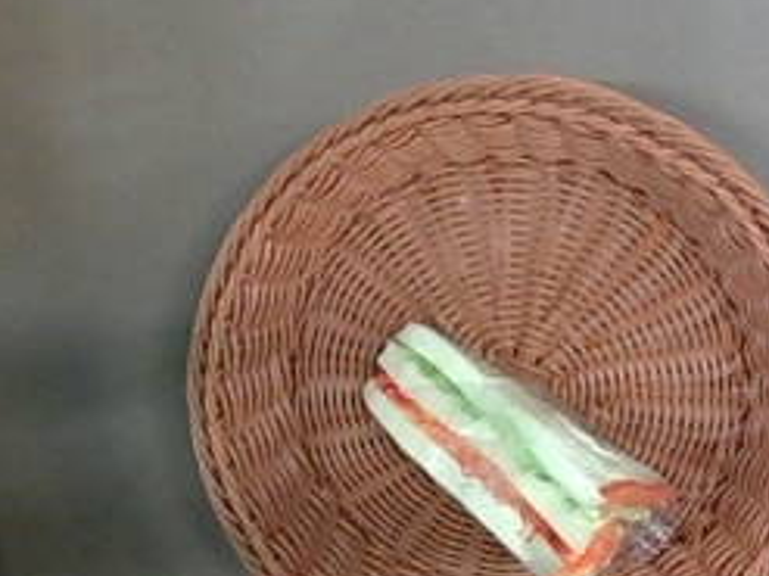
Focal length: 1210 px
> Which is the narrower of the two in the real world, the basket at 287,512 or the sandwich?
The sandwich.
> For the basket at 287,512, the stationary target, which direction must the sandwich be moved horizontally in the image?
Left.
